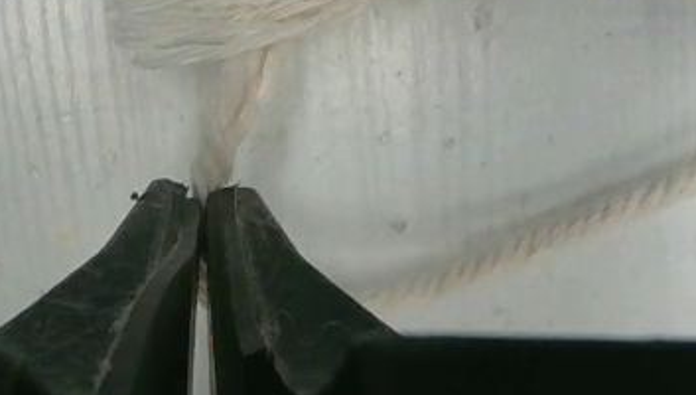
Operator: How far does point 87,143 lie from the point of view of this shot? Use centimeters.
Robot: 18.0
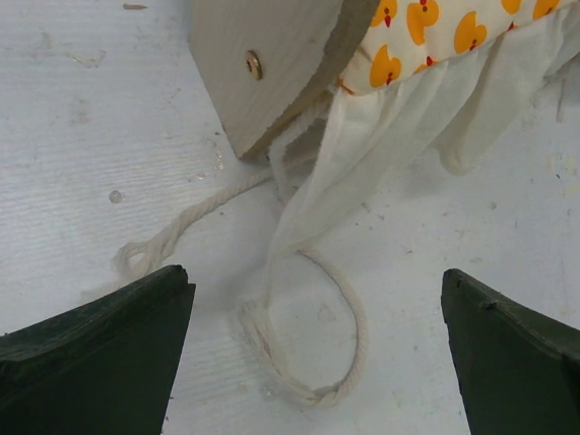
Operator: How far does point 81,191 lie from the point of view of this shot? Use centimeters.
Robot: 24.8
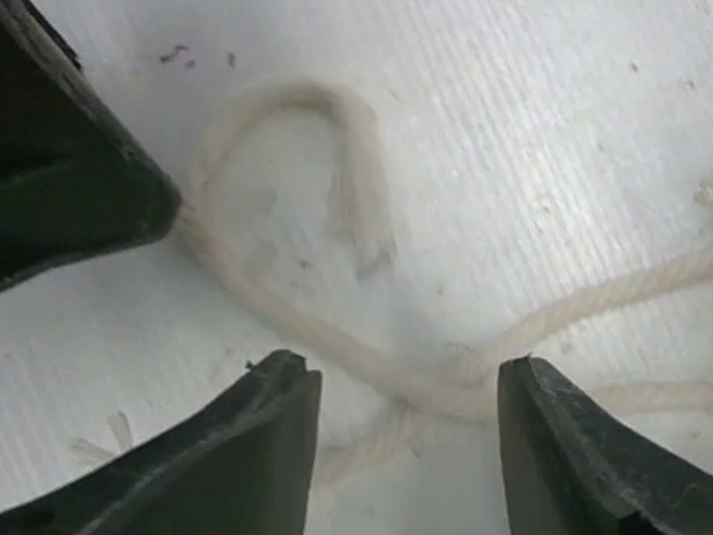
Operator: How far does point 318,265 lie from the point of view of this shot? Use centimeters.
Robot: 22.1
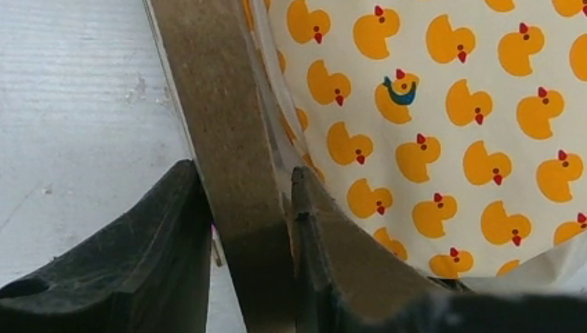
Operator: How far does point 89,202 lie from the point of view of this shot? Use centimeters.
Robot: 33.2
